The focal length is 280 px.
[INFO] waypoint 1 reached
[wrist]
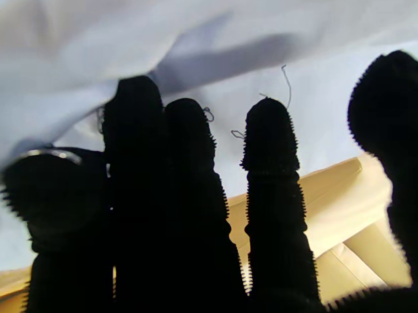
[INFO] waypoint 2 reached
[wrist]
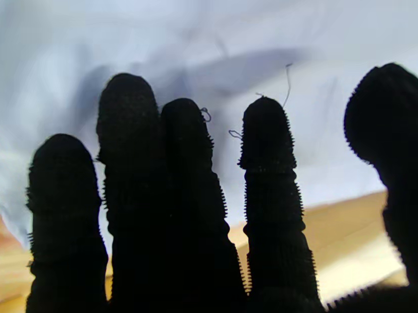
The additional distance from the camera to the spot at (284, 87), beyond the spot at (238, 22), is 4.4 cm.
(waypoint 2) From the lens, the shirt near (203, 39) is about 10.6 cm away.
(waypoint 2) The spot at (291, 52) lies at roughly 12.6 cm from the camera.
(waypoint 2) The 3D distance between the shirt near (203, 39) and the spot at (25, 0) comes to 5.8 cm.
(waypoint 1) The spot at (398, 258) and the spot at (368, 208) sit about 10.3 cm from each other.
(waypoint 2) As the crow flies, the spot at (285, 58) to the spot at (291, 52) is 0.4 cm.
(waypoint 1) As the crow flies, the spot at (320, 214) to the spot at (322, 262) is 9.2 cm.
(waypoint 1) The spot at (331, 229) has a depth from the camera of 52.2 cm.
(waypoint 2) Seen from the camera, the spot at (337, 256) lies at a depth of 47.0 cm.
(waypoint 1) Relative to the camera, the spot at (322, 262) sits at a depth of 48.5 cm.
